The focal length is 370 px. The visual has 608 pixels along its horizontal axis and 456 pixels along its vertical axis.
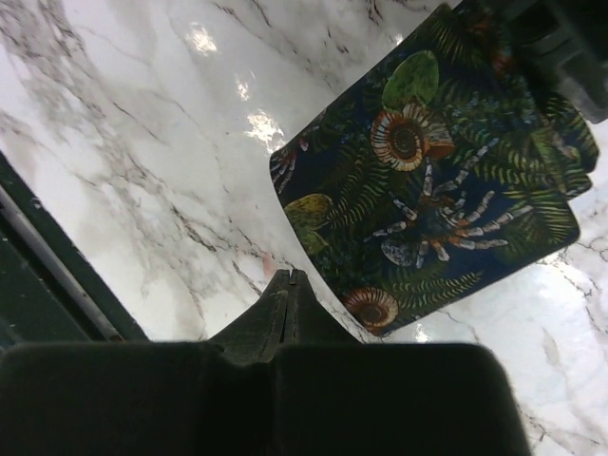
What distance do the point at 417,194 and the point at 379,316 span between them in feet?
0.136

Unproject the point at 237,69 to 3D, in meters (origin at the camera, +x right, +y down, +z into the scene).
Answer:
(-0.030, -0.068, 0.159)

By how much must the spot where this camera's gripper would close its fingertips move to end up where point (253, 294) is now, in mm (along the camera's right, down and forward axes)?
(-21, 13, 43)

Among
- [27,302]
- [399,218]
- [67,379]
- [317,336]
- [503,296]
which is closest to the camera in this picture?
[67,379]

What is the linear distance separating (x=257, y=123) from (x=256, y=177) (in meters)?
0.024

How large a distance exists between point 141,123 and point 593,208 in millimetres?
199

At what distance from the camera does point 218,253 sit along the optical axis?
0.618ft

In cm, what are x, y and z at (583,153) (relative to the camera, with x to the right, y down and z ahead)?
(7.1, -2.0, 9.5)

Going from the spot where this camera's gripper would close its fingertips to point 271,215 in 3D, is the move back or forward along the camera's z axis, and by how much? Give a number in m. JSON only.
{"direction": "forward", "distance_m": 0.027}

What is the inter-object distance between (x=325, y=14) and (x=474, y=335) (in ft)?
0.506

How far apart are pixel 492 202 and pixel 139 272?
0.178m

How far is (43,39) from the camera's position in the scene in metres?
0.173

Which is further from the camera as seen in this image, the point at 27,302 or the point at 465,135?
the point at 27,302

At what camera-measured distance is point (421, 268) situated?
4.30 inches

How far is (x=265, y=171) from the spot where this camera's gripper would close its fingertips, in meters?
0.052

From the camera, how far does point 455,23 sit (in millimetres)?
95

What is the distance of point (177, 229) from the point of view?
0.621ft

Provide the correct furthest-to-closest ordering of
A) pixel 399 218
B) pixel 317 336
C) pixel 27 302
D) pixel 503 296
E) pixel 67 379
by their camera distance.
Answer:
pixel 27 302, pixel 503 296, pixel 399 218, pixel 317 336, pixel 67 379

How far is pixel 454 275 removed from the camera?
10.9 cm

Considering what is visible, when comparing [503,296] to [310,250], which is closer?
[310,250]

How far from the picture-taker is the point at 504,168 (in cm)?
9.6

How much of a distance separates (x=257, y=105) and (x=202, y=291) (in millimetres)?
99

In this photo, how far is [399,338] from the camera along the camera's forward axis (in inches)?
7.16

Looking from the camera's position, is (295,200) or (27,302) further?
(27,302)

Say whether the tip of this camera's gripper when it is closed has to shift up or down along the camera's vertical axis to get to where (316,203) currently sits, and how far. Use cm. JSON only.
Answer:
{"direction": "up", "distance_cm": 2.8}

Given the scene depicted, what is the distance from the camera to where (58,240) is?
21.2 cm

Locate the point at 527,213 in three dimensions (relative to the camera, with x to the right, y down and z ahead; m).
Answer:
(0.059, -0.004, 0.098)
